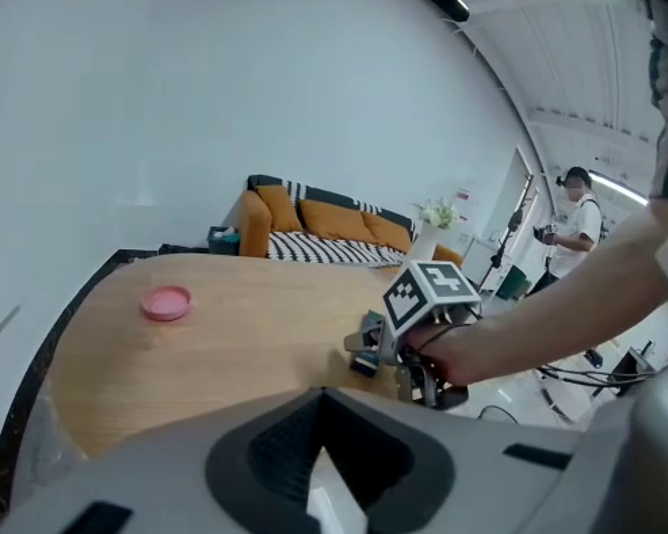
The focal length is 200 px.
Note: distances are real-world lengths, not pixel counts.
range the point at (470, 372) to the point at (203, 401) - 0.9 feet
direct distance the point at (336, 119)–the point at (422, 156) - 2.9 feet
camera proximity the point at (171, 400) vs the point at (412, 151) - the point at (171, 400)
